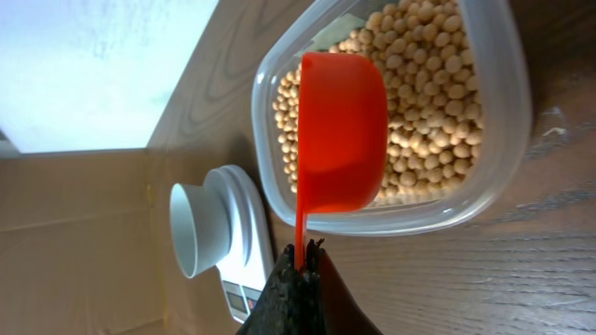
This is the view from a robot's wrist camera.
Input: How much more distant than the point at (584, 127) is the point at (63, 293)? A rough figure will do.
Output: 781 mm
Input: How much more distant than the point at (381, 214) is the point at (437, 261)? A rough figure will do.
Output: 43 mm
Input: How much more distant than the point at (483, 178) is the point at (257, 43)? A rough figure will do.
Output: 258 mm
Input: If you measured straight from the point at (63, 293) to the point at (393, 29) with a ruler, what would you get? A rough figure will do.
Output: 1167 mm
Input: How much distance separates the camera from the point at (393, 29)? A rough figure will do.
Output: 148 mm
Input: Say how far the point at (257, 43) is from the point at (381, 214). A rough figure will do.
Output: 285 mm
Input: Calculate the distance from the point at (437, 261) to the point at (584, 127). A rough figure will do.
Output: 106 mm
